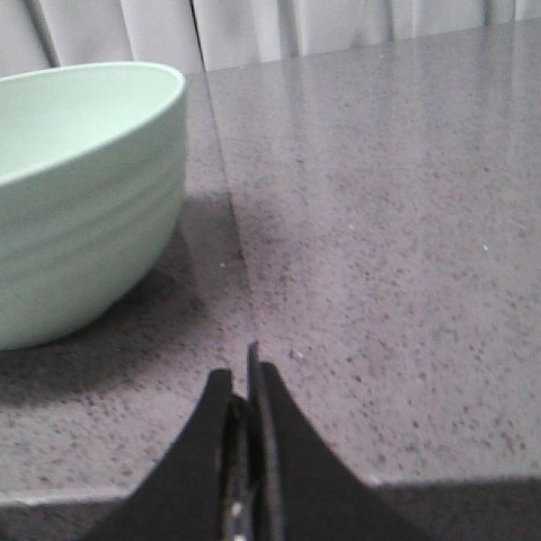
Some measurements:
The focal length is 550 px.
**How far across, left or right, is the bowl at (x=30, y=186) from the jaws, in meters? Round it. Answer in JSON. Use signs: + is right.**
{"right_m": -0.07}

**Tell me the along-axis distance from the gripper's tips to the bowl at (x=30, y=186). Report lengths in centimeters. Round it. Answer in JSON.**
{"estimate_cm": 8}

